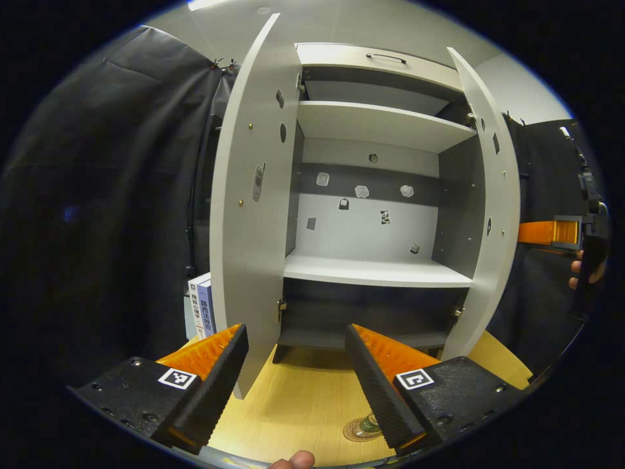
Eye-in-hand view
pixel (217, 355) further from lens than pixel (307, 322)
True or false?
false
